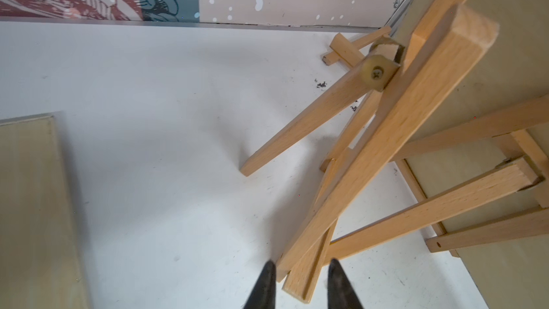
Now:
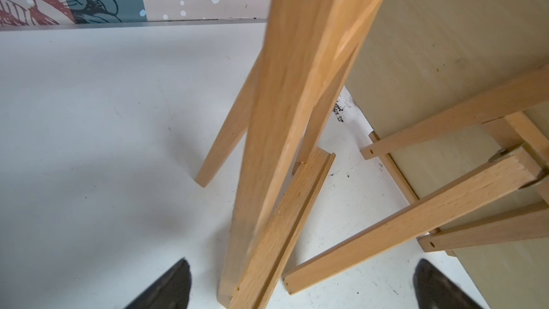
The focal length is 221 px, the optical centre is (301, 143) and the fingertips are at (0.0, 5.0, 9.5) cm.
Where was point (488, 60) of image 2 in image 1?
[501, 86]
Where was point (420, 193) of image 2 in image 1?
[430, 195]
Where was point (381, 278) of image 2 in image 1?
[390, 268]
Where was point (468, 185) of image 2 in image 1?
[477, 185]
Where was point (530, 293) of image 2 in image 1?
[523, 289]
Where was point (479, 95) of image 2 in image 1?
[491, 113]
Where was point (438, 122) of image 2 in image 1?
[454, 133]
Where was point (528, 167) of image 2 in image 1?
[527, 174]
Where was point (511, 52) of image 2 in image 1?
[520, 82]
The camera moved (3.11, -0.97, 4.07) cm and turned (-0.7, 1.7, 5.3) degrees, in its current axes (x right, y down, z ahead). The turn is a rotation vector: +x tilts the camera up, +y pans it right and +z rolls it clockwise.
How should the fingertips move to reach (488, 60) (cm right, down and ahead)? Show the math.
Same point in image 1: (501, 86)
Lens distortion: small
Corrected for the turn = (501, 86) rotated by (0.7, -1.7, -5.3) degrees = (484, 67)
Shift in y = 67 − 60 = 7 px, too small to triangulate
Estimated depth ≈ 15.2 cm
Right of the camera ≈ 12.9 cm
Down from the camera ≈ -5.4 cm
Offset = (right, down, depth) − fingertips = (12.9, -5.4, 15.2) − (0.0, 5.0, 9.5) = (12.9, -10.4, 5.7) cm
Between the fingers? no
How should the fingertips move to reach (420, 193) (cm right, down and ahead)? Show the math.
Same point in image 1: (430, 195)
Lens distortion: small, but non-square pixels can throw off triangulation
Estimated depth ≈ 30.3 cm
Right of the camera ≈ 16.3 cm
Down from the camera ≈ 6.3 cm
Offset = (right, down, depth) − fingertips = (16.3, 6.3, 30.3) − (0.0, 5.0, 9.5) = (16.3, 1.3, 20.8) cm
Between the fingers? no
